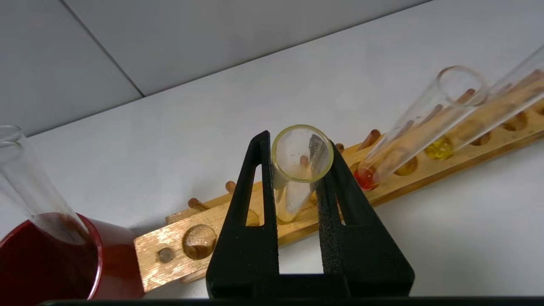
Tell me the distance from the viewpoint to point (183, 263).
17.3 cm

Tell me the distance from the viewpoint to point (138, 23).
25.1 cm

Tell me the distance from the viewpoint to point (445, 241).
24.9 cm

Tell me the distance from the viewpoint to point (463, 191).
26.5 cm

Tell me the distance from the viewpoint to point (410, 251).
24.8 cm

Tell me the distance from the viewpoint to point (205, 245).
18.0 cm

